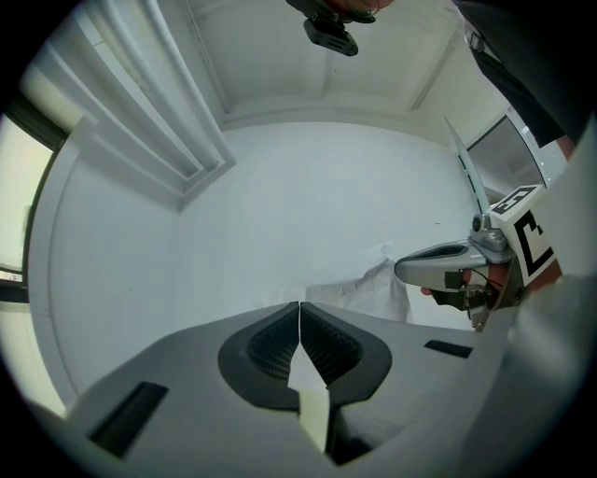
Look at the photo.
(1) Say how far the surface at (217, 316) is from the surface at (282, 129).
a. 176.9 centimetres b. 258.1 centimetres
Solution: a
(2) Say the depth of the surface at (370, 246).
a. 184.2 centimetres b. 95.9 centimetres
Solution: b
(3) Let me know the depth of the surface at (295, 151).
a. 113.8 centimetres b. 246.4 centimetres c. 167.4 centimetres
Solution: a
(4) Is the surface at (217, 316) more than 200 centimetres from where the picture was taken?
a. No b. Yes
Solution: a
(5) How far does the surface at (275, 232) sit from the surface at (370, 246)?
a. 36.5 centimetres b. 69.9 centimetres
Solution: b
